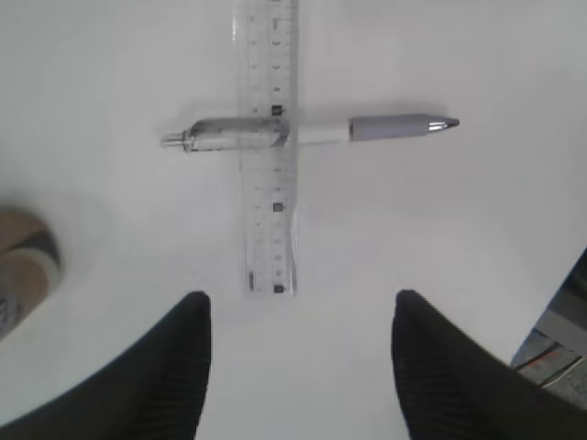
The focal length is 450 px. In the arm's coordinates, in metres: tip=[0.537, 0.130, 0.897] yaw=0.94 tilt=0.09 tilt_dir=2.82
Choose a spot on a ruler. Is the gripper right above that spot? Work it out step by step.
Ruler: at (266, 23)
Where the gripper would land: (306, 199)
Error right in the image ≈ -0.020 m
Error up in the image ≈ 0.086 m
Image right, in the arm's axes = (cos(yaw), sin(yaw)) = (cos(0.94), sin(0.94)) = (0.590, 0.808)
Image up, in the arm's axes = (-sin(yaw), cos(yaw)) = (-0.808, 0.590)
Move = error right × image right + error up × image up = -0.020 × (0.590, 0.808) + 0.086 × (-0.808, 0.590) = (-0.081, 0.035) m
New position = tip + move = (0.537, 0.130) + (-0.081, 0.035) = (0.456, 0.165) m
Distance to move = √((-0.081)² + 0.035²) = 0.088 m
Lined up (within 0.02 m)? 0.088 ≥ 0.02, so no
